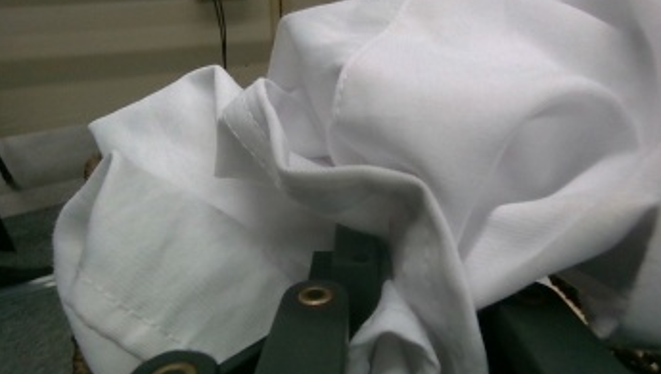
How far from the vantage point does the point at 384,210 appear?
8.1 cm

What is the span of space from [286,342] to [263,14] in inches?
56.22

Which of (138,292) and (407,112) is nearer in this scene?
(407,112)

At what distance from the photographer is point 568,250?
66 mm

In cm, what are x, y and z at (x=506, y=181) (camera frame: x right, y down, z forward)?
(3.2, -0.1, 7.4)

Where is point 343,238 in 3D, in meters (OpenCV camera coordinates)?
(0.003, 0.011, 0.086)

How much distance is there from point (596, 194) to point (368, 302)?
4.5 centimetres

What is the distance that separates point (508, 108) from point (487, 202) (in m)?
0.017

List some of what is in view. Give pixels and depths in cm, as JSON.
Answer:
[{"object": "white cloth", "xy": [487, 137], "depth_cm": 7.2}]

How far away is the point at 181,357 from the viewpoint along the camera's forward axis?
0.205ft

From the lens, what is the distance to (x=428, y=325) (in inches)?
2.83

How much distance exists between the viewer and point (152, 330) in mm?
99

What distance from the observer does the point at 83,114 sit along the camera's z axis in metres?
1.194

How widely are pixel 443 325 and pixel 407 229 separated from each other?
18 mm

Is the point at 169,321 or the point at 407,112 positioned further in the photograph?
the point at 169,321

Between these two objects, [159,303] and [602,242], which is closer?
[602,242]

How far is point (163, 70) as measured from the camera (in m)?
1.236

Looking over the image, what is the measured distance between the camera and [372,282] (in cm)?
7.7
